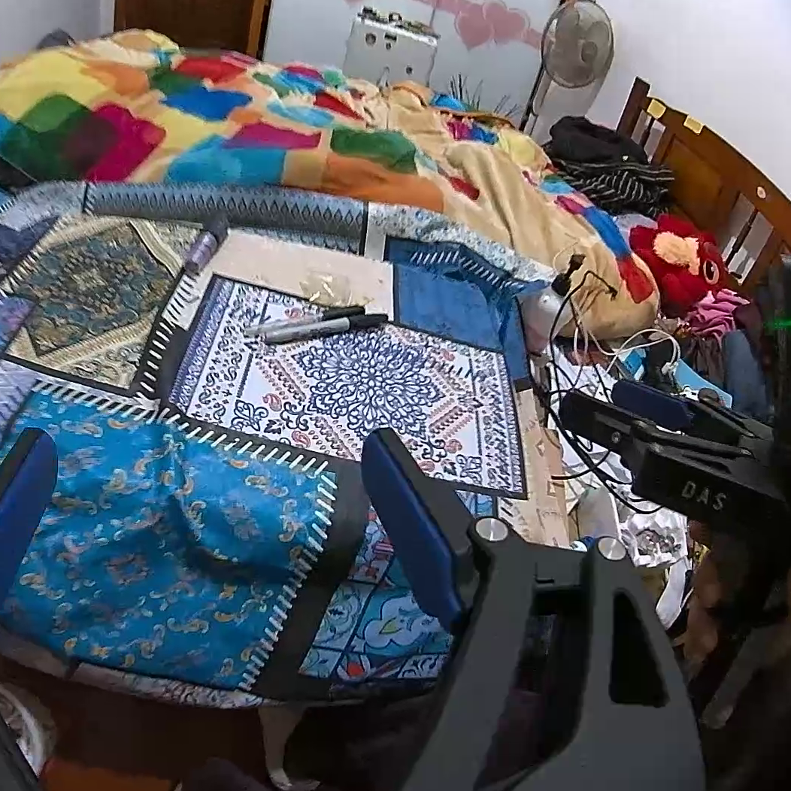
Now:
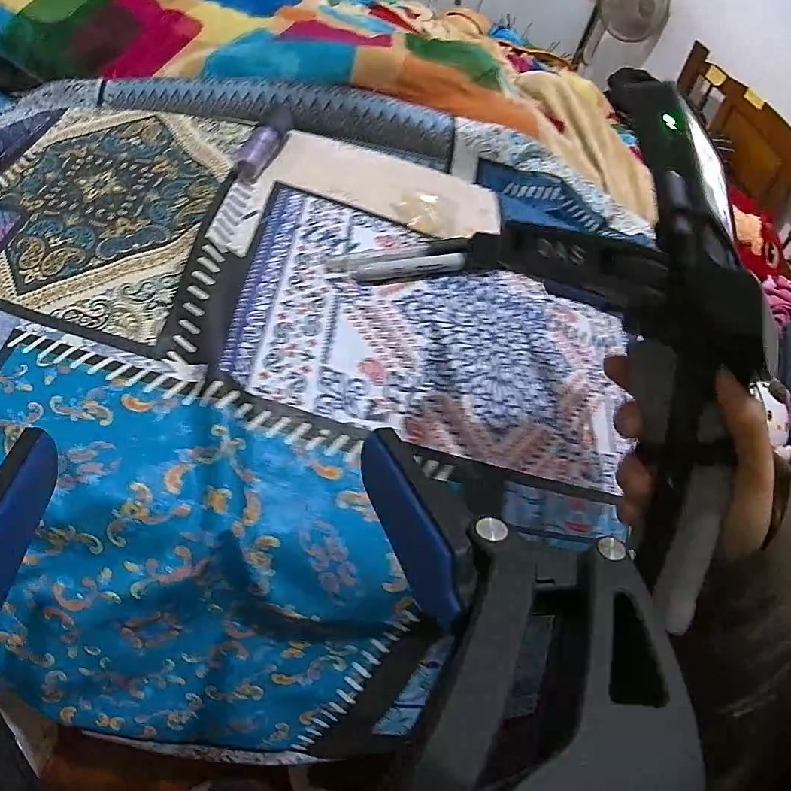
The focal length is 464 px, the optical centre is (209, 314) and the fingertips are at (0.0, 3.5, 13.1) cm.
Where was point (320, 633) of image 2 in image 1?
[245, 578]
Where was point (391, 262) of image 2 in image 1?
[293, 328]
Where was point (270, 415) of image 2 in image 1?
[201, 429]
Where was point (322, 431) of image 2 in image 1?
[235, 439]
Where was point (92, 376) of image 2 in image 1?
[89, 408]
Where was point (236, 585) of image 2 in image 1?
[181, 534]
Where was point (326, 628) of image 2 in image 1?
[247, 572]
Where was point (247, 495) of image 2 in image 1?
[186, 477]
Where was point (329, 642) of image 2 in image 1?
[253, 586]
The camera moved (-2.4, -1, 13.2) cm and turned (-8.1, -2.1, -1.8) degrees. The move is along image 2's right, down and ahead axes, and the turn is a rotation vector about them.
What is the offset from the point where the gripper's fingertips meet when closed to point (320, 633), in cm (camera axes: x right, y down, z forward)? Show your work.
Match in image 1: (245, 578)
Lens distortion: too large to triangulate
Depth ~ 18.0 cm
Right of the camera ~ 5.4 cm
Down from the camera ~ 15.5 cm
From the fingertips = (right, down, depth) - fingertips = (5.4, 15.5, 18.0) - (0.0, 3.5, 13.1) = (5.4, 12.0, 4.9) cm
Would the fingertips close on that exact spot? no
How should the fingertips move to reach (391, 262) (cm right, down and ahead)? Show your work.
Match in image 1: (293, 328)
Lens distortion: too large to triangulate
Depth ~ 27.5 cm
Right of the camera ~ 11.5 cm
Down from the camera ~ -3.2 cm
From the fingertips = (right, down, depth) - fingertips = (11.5, -3.2, 27.5) - (0.0, 3.5, 13.1) = (11.5, -6.7, 14.4) cm
Would the fingertips close on that exact spot? no
